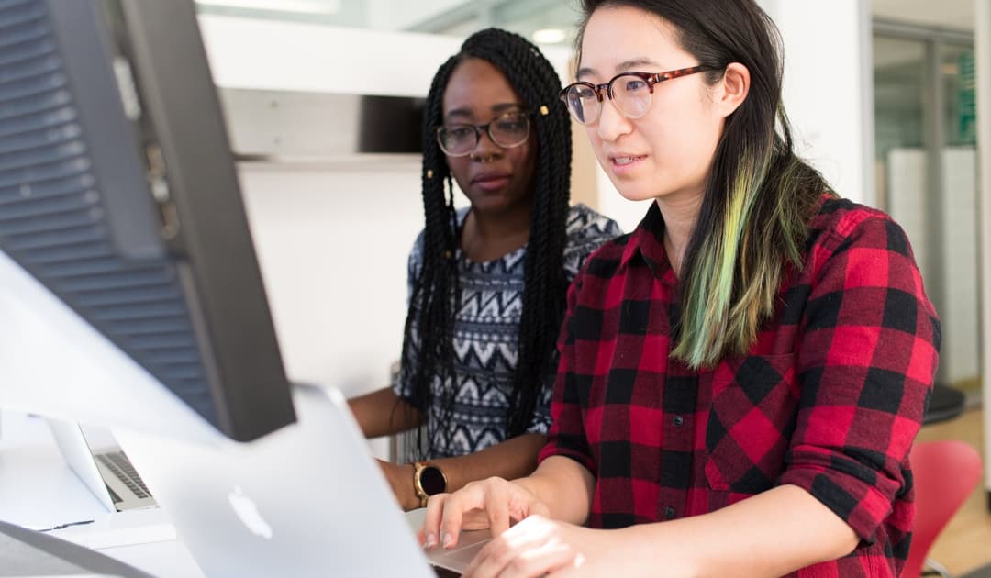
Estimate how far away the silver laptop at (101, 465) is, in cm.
100.6
